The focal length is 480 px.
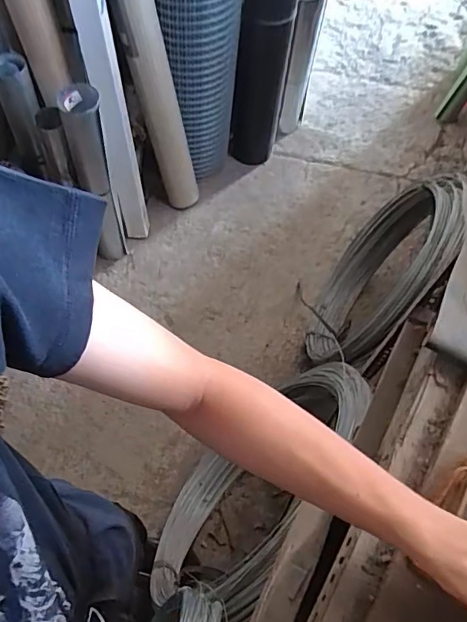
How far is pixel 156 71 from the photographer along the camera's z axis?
5.368ft

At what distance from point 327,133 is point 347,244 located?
0.63 m

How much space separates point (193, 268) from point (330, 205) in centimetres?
62.9

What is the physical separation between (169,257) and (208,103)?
1.847ft

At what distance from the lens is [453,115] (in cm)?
235.1

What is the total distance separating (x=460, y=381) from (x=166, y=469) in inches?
42.85

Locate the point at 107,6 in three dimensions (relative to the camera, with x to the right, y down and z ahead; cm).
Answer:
(-36.5, -84.9, 144.6)

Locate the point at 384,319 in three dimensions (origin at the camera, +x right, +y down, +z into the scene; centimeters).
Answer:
(37.0, 2.9, 127.6)

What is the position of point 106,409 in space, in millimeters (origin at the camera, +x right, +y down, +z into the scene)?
(-413, 320, 1497)

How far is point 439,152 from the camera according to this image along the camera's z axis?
226.2cm

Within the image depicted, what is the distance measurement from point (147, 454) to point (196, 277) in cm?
70.8

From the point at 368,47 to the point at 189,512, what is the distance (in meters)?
2.38

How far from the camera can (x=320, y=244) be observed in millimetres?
1950

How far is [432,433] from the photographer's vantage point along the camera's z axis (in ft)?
1.60

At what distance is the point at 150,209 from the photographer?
193.9 cm

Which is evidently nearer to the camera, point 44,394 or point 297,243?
point 44,394

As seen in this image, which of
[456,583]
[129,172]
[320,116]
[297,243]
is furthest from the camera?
[320,116]

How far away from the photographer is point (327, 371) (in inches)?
46.57

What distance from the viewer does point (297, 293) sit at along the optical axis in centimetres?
175.0

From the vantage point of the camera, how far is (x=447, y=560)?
330 millimetres

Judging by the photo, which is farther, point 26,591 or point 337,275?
point 337,275

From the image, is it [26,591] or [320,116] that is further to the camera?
[320,116]

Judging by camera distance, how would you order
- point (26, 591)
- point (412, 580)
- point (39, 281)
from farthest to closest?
point (412, 580) > point (26, 591) > point (39, 281)
